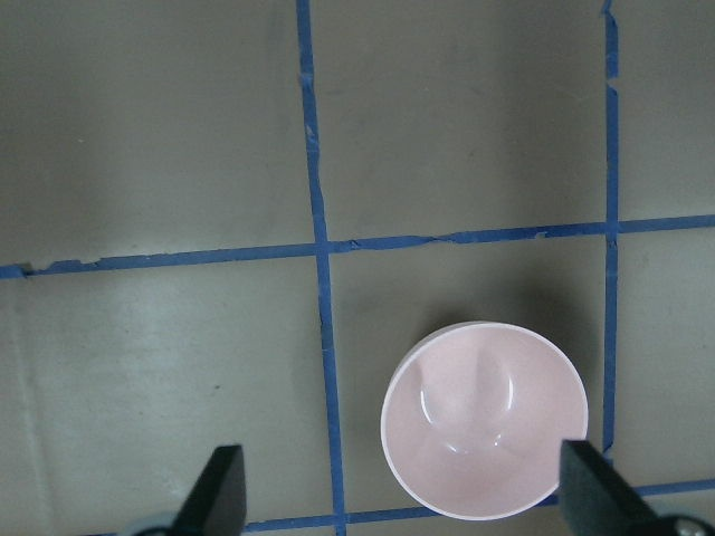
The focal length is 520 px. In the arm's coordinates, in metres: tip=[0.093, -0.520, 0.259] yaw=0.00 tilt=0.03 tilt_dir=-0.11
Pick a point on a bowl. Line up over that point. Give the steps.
Bowl: at (485, 399)
Where the gripper would land: (365, 308)
Gap right in the image ≈ 0.100 m
Gap up in the image ≈ -0.080 m
Image right, in the arm's axes = (cos(yaw), sin(yaw)) = (cos(0.00), sin(0.00)) = (1.000, 0.000)
Image up, in the arm's axes = (-sin(yaw), cos(yaw)) = (0.000, 1.000)
Move = gap right × image right + gap up × image up = 0.100 × (1.000, 0.000) + (-0.080) × (0.000, 1.000) = (0.100, -0.080) m
Goal = tip + move = (0.093, -0.520) + (0.100, -0.080) = (0.193, -0.600) m
Length of the move = √(0.100² + (-0.080)²) = 0.128 m
Already lined up (within 0.02 m)? 0.128 ≥ 0.02, so no
